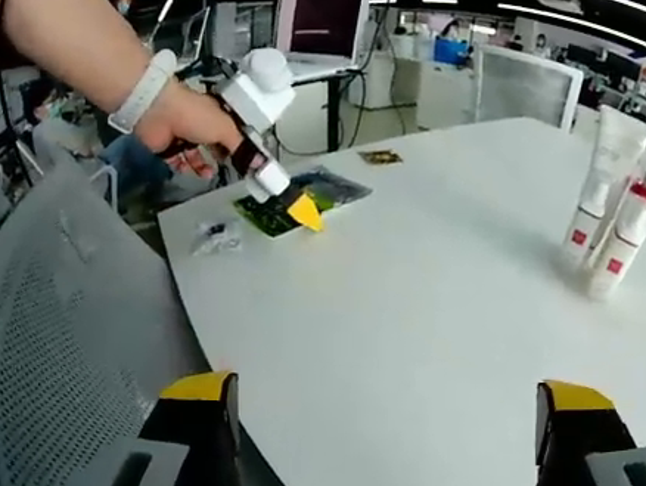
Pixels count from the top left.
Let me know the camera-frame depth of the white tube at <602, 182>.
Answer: 200 mm
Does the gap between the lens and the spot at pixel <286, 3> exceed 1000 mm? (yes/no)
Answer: no
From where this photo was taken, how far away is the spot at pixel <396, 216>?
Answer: 365 mm
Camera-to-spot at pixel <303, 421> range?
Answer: 182 mm
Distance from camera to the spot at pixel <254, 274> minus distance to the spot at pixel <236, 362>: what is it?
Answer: 78 mm
